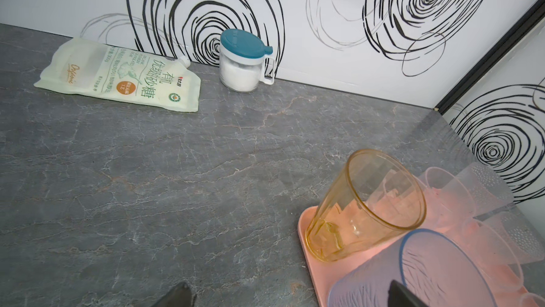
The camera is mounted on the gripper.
> Homework: in the wrist camera image, how far above or below the gripper axis is the pale sugar pouch, in centimeters? Round it.
8 up
> The pale sugar pouch - right of the hand or not? Answer yes or no.
No.
> Please report the distance between the lens and the pale sugar pouch. Answer in centimeters. Round it.
33
> You're trying to reach the teal lid. Move left or right?
left
> In the wrist camera, up or down from the end effector centerline, how far is the teal lid, in centimeters? Round it.
12 up
